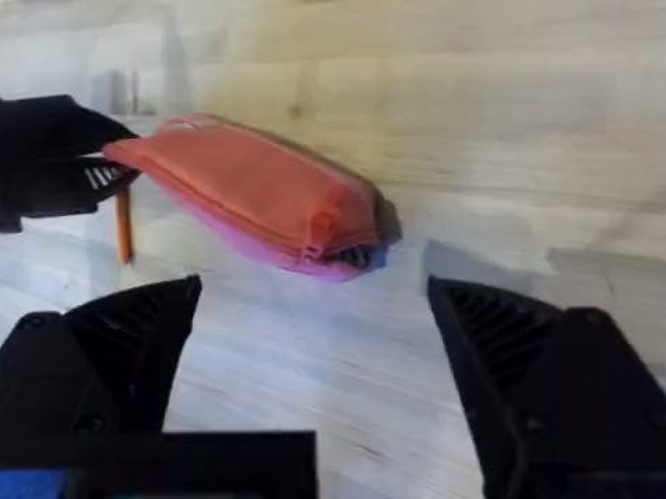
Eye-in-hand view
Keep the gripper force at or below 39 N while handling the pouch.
Tell me how far into the scene pixel <33, 243> sits, measured from the camera. Give it in m. 0.616
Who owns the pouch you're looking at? Can't tell from the photo
Which of pixel <143, 153> or pixel <140, 268> is the shorter distance from the camera? pixel <143, 153>
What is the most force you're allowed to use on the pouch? The most force I can use on the pouch is 39 N.
For the log: distance between pixel <229, 132> and the bag at <255, 194>, in m? 0.077
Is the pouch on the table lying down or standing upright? Lying down
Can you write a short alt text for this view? A black gripper at the left holds one end of a coral-coloured zip pouch on a pale wooden surface.
Could you estimate how far the bag at <255, 194> is from the camera, in m? 0.326
